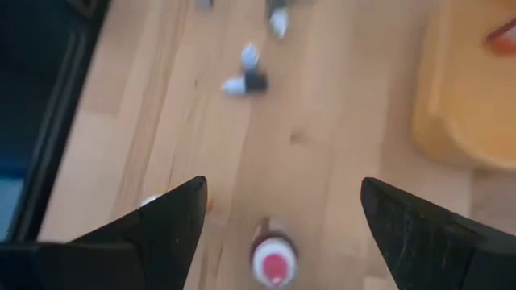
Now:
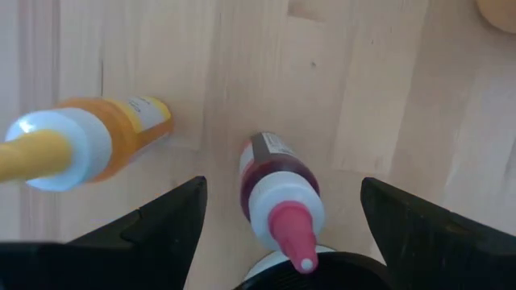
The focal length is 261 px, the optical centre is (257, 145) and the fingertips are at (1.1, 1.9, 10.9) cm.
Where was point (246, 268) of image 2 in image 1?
out of view
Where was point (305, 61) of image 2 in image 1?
[301, 168]
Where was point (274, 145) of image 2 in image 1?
[275, 223]
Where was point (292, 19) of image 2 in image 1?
[293, 143]
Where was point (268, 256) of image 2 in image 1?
out of view
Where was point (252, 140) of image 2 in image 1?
[262, 221]
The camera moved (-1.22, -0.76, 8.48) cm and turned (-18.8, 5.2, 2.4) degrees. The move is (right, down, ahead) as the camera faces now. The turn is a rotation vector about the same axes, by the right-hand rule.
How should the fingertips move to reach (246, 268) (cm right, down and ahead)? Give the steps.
In image 1: out of view, so can't triangulate
Depth by eye: about 19.2 cm
Right of the camera = (x - centre x) * depth / focal length = (246 - 257) * 19.2 / 261 = -0.8 cm
Down from the camera = (y - centre y) * depth / focal length = (268 - 145) * 19.2 / 261 = 9.0 cm
From the fingertips = (right, down, depth) - fingertips = (-0.8, 9.0, 19.2) - (1.1, 1.9, 10.9) = (-1.9, 7.1, 8.3) cm
If I closed now, would that point be between the fingertips? no
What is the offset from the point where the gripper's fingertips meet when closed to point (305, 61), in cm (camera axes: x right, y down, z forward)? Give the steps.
In image 1: (301, 168)
Lens distortion: small
Corrected for the turn = (301, 168) rotated by (18.8, -5.2, -2.4) degrees = (277, 80)
Parallax in x = 277 - 305 = -28 px
Pixels from centre = 277 - 257 = 20 px
Depth = (focal length * move right - pixels from centre * move ahead) / parallax = (261 * (-1.22) - 20 * 8.48) / (-28) = (-318.42 - 169.6) / (-28) = -488.02 / (-28) = 17.4 cm
Right of the camera = (x - centre x) * depth / focal length = (305 - 257) * 17.4 / 261 = 3.2 cm
Down from the camera = (y - centre y) * depth / focal length = (61 - 145) * 17.4 / 261 = -5.6 cm
From the fingertips = (right, down, depth) - fingertips = (3.2, -5.6, 17.4) - (1.1, 1.9, 10.9) = (2.1, -7.5, 6.5) cm
If I closed now, would that point be between the fingertips? no
